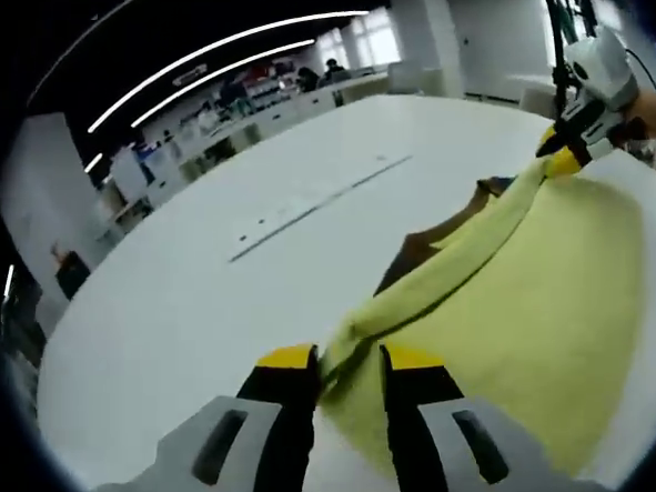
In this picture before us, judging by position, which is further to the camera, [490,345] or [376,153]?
[376,153]

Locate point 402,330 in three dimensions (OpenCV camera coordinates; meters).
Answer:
(0.045, 0.052, 0.135)

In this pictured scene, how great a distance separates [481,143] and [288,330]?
1.208 feet

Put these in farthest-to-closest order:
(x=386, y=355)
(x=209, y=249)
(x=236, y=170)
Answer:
1. (x=236, y=170)
2. (x=209, y=249)
3. (x=386, y=355)

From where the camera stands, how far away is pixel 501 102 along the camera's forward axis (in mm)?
2682

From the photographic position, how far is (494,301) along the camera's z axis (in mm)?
124

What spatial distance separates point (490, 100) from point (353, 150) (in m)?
4.43

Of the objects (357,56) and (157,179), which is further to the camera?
(357,56)

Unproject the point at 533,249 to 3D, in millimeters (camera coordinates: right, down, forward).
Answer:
(164, 3, 136)

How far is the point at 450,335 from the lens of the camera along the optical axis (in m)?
0.12

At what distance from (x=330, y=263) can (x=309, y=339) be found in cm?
7.1

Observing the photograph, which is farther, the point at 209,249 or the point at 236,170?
the point at 236,170

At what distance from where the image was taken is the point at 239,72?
385.9 cm

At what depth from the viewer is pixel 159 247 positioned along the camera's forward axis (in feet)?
1.30

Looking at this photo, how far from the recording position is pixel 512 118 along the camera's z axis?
344mm

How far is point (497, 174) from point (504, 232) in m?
0.11

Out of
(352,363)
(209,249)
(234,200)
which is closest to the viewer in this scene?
(352,363)

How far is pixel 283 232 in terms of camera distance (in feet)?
0.87

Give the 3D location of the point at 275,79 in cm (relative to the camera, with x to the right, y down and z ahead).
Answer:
(-123.6, -367.0, 419.2)

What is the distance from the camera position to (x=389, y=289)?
5.75 inches

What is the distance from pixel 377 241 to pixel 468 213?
89 mm

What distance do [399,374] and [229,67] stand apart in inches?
227.32

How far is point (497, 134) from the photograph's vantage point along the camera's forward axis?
29.7 cm
